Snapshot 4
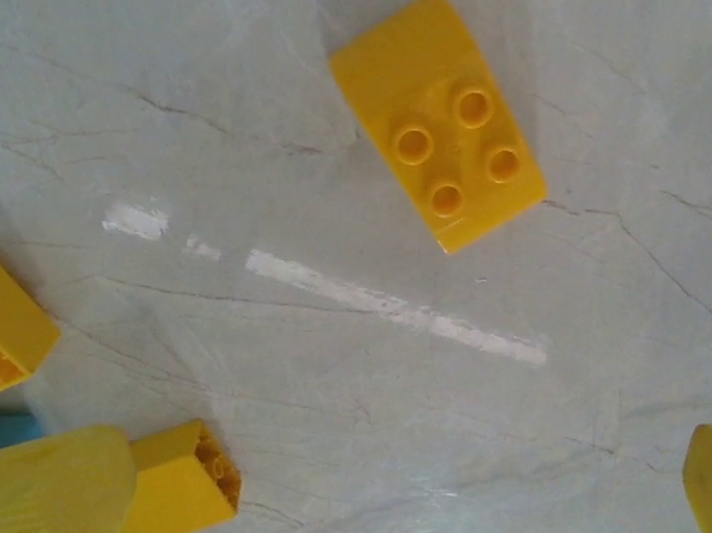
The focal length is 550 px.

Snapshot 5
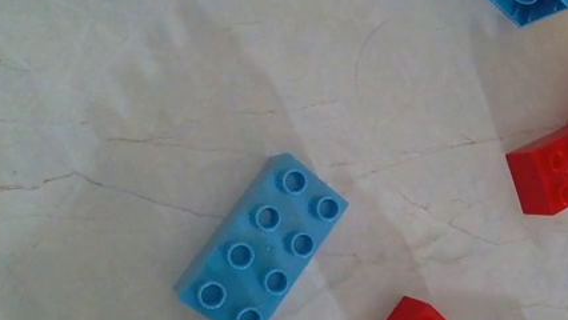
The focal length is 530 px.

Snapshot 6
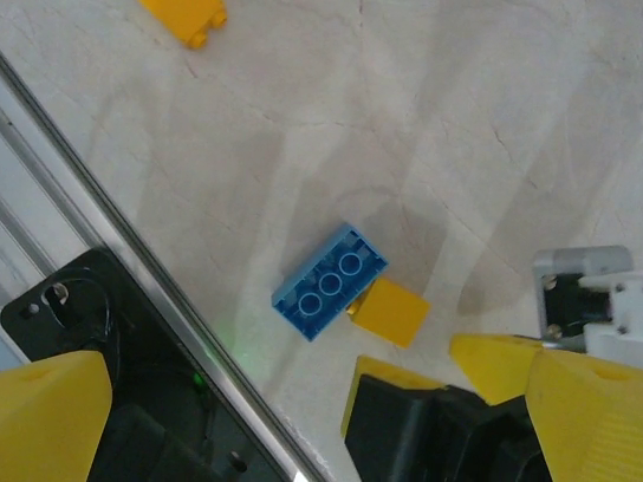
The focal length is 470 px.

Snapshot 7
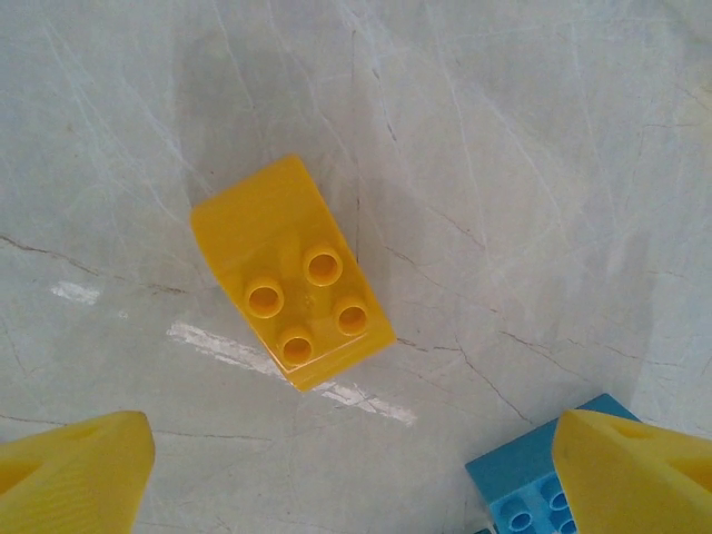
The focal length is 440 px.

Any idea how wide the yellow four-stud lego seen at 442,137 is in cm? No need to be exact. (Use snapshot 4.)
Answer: 3 cm wide.
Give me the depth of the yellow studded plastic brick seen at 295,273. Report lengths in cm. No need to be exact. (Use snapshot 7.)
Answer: 11 cm from the camera.
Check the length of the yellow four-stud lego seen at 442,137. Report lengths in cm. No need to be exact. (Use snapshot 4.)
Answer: Roughly 6 cm.
